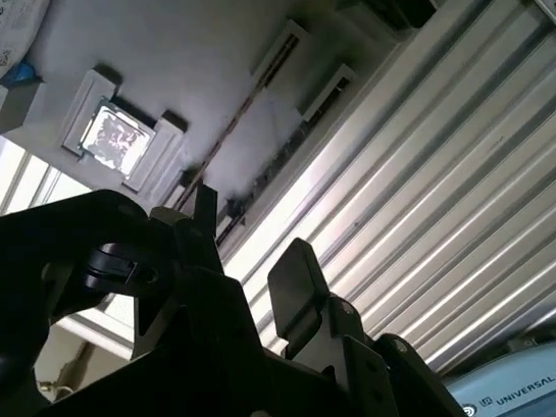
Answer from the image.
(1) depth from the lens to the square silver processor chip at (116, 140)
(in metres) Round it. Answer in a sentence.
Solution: Relative to the camera, the square silver processor chip at (116, 140) sits at a depth of 0.25 metres.
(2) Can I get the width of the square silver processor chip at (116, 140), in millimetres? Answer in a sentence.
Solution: The real width of the square silver processor chip at (116, 140) is roughly 36 millimetres.
